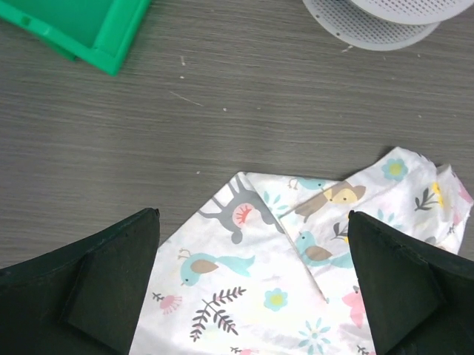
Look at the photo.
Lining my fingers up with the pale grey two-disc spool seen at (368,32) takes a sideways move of 12.8 cm right.
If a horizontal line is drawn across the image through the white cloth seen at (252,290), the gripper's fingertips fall above it.
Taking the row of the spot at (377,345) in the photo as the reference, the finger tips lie above it.
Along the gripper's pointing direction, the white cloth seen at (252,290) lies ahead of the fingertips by 4.7 cm.
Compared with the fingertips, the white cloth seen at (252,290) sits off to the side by 0.3 cm left.
